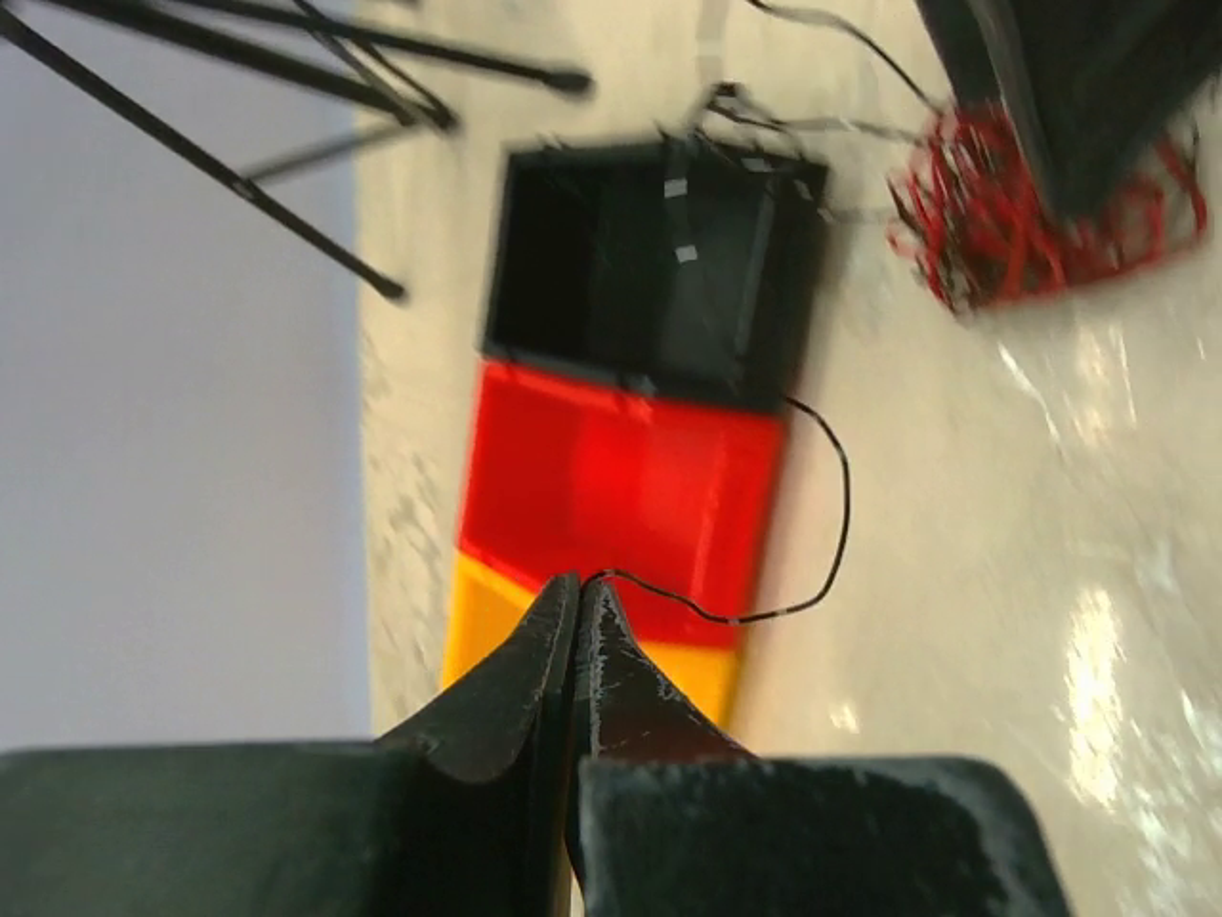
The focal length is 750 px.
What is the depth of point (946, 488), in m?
0.33
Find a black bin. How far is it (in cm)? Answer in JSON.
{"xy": [655, 268], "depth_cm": 44.3}
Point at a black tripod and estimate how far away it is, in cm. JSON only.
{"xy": [363, 46], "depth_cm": 42.9}
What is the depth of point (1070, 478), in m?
0.30
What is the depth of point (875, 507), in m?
0.35
